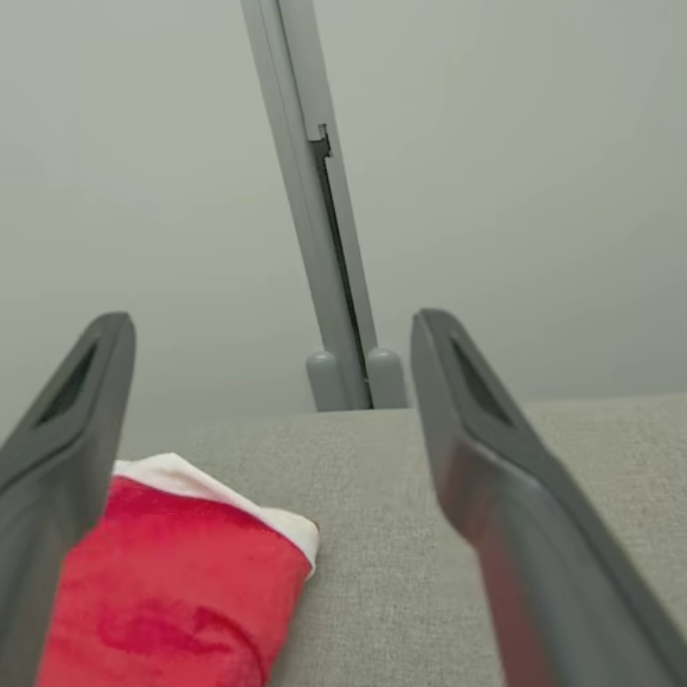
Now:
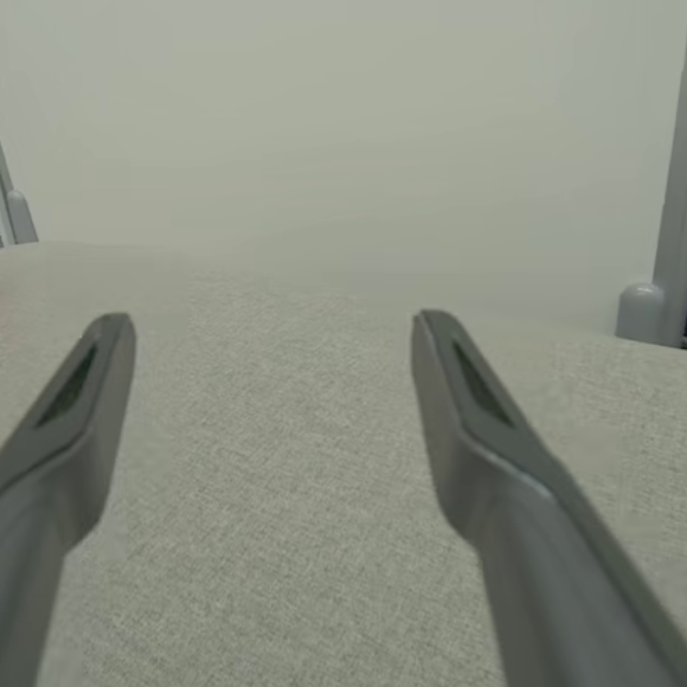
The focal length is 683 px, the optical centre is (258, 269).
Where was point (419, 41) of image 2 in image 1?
[90, 196]
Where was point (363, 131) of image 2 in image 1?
[68, 278]
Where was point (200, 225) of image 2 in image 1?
out of view
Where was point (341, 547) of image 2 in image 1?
out of view
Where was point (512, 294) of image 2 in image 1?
[229, 386]
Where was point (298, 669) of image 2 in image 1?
out of view
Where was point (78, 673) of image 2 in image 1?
out of view
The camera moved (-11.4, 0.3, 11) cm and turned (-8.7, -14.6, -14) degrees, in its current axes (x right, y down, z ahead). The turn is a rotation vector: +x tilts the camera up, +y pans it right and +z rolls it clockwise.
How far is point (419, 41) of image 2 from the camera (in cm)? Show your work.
In image 1: (90, 196)
Lens distortion: small
Corrected for the turn = (90, 196) rotated by (8.7, 14.6, 14) degrees = (299, 74)
Shift in x = 299 - 419 = -120 px
Pixels from centre = 299 - 258 = 41 px
Depth = (focal length · move right - pixels from centre · move ahead) / shift = (683 · (-11.4) - 41 · 11) / (-120) = (-7786.2 - 451) / (-120) = -8237.2 / (-120) = 68.6 cm
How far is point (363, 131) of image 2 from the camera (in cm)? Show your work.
In image 1: (68, 278)
Lens distortion: small
Corrected for the turn = (68, 278) rotated by (8.7, 14.6, 14) degrees = (260, 151)
Shift in x = 260 - 363 = -103 px
Pixels from centre = 260 - 258 = 2 px
Depth = (focal length · move right - pixels from centre · move ahead) / shift = (683 · (-11.4) - 2 · 11) / (-103) = (-7786.2 - 22) / (-103) = -7808.2 / (-103) = 75.8 cm
